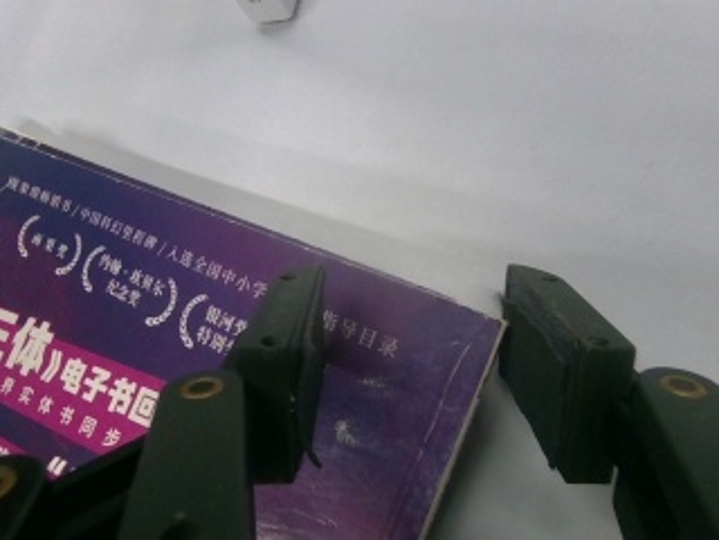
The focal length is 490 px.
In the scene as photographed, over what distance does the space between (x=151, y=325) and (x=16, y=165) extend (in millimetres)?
86

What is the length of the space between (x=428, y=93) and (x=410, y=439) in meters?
0.094

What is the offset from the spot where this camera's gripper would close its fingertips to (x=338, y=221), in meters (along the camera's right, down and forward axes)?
(-0.017, -0.022, 0.026)

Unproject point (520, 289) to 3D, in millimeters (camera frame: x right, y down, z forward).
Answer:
(29, 3, 89)

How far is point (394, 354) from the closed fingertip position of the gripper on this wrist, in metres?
0.013

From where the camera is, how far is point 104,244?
14.8 centimetres

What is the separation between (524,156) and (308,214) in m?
0.061

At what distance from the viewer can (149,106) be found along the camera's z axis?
0.180 meters

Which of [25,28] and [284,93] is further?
[25,28]

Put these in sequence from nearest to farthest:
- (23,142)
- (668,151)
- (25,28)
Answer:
(668,151), (23,142), (25,28)

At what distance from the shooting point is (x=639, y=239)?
10.8cm

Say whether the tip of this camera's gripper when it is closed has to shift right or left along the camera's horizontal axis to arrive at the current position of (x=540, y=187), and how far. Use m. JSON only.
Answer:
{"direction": "right", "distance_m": 0.033}

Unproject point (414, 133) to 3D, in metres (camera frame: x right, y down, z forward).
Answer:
(0.015, -0.038, 0.136)

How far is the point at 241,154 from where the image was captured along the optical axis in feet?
0.517

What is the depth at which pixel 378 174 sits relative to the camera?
0.137 metres

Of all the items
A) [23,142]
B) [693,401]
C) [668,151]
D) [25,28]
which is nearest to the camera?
[693,401]

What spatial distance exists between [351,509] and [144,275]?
90 millimetres

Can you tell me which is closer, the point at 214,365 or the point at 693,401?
the point at 693,401

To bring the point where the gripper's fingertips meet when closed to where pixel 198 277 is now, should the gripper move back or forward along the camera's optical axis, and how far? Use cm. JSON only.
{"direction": "forward", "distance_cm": 2.1}

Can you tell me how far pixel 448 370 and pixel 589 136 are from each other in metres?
0.071

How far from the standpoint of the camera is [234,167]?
0.157 m

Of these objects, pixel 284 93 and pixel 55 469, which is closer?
pixel 55 469

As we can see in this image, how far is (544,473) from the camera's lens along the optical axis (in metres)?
0.104

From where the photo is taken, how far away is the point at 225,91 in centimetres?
16.7

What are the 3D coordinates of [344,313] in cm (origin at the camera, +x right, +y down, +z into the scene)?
(-0.3, 0.9, 9.6)

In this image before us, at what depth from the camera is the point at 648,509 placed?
0.199ft

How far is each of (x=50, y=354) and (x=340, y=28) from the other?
0.133 m
